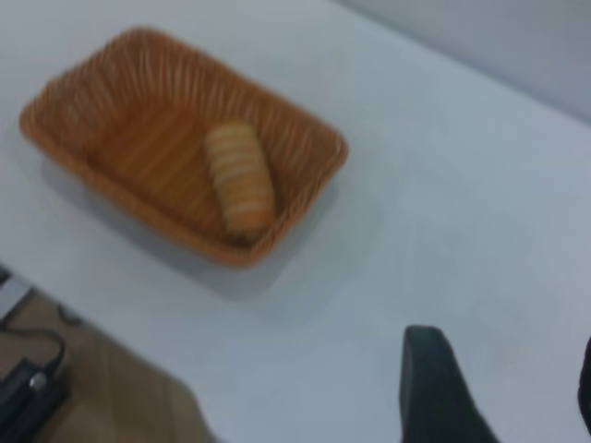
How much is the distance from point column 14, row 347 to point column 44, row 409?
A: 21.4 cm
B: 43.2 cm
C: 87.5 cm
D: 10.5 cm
A: 21.4 cm
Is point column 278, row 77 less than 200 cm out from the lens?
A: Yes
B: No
A: Yes
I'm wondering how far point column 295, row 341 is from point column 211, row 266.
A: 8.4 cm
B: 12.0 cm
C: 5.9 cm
B: 12.0 cm
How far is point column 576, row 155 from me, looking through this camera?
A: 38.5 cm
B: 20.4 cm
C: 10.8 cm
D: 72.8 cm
D: 72.8 cm
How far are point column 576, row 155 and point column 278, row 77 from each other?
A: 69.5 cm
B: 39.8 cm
B: 39.8 cm
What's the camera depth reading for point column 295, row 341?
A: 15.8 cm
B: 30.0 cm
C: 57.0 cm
C: 57.0 cm
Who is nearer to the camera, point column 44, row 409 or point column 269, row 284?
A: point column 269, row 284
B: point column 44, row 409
A: point column 269, row 284
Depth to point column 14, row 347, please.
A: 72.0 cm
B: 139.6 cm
B: 139.6 cm
